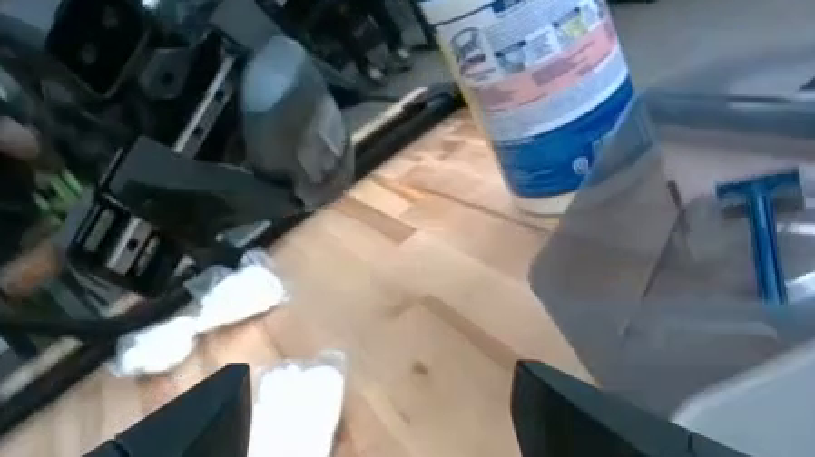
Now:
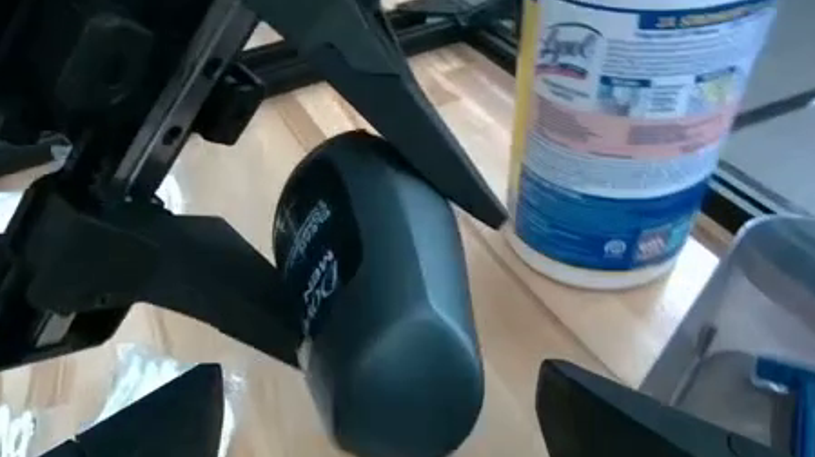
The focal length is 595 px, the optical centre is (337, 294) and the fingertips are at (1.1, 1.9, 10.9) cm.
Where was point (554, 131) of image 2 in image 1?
[491, 104]
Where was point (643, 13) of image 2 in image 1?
[493, 4]
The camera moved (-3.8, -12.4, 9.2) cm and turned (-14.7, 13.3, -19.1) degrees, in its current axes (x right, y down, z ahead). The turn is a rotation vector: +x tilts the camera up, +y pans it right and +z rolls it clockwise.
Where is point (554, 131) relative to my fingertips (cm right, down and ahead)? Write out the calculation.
Match in image 1: (491, 104)
Lens distortion: small
Corrected for the turn = (491, 104) rotated by (14.7, -13.3, 19.1) degrees = (443, -22)
Parallax in y = -22 - 131 = -153 px
Pixels from centre = -22 - 294 = -316 px
Depth = (focal length * move down - pixels from centre * move ahead) / parallax = (595 * (-12.4) - (-316) * 9.2) / (-153) = (-7378 - (-2907.2)) / (-153) = -4470.8 / (-153) = 29.2 cm
Right of the camera = (x - centre x) * depth / focal length = (554 - 337) * 29.2 / 595 = 10.6 cm
Down from the camera = (y - centre y) * depth / focal length = (131 - 294) * 29.2 / 595 = -8.0 cm
From the fingertips = (right, down, depth) - fingertips = (10.6, -8.0, 29.2) - (1.1, 1.9, 10.9) = (9.5, -9.9, 18.3) cm
If I closed now, would that point be between the fingertips? no
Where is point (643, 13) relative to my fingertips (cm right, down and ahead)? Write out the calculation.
Match in image 1: (493, 4)
Lens distortion: small
Corrected for the turn = (493, 4) rotated by (14.7, -13.3, 19.1) degrees = (488, -134)
Parallax in x = 488 - 643 = -155 px
Pixels from centre = 488 - 337 = 151 px
Depth = (focal length * move right - pixels from centre * move ahead) / parallax = (595 * (-3.8) - 151 * 9.2) / (-155) = (-2261 - 1389.2) / (-155) = -3650.2 / (-155) = 23.5 cm
Right of the camera ≈ 12.2 cm
Down from the camera ≈ -11.2 cm
From the fingertips = (right, down, depth) - fingertips = (12.2, -11.2, 23.5) - (1.1, 1.9, 10.9) = (11.1, -13.1, 12.6) cm
If I closed now, would that point be between the fingertips? no
